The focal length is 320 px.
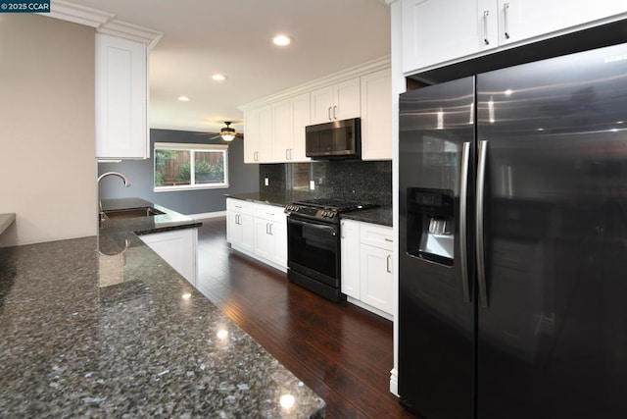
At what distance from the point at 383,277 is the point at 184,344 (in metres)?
2.17

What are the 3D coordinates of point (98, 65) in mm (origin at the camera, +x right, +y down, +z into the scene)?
(-1410, -944, 2111)

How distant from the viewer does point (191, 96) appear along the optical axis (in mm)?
4395

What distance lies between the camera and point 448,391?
150 centimetres

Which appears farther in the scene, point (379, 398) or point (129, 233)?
point (129, 233)

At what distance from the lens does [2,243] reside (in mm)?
1838

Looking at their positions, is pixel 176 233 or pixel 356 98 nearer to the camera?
pixel 176 233

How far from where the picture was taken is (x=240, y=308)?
3.08 m

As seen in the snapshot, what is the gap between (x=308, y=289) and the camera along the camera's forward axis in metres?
3.52

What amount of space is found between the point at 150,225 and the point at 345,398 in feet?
6.00

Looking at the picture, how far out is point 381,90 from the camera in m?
3.07

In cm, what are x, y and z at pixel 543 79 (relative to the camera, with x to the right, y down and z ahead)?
(82, -46, 115)

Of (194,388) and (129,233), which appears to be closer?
(194,388)

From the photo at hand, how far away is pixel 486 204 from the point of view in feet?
4.24

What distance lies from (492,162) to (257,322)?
7.44 feet

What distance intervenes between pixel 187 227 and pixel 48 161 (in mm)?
933

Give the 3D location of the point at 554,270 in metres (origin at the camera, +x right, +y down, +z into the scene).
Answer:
(0.86, 0.22, 1.16)

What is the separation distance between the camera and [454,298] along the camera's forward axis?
1445 mm

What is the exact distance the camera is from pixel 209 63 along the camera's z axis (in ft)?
9.97

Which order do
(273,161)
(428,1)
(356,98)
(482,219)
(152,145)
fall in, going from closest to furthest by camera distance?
(482,219) < (428,1) < (356,98) < (273,161) < (152,145)

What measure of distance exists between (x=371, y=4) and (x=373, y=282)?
6.85 feet

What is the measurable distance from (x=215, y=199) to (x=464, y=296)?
7.83 meters

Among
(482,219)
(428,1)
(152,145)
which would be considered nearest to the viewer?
(482,219)
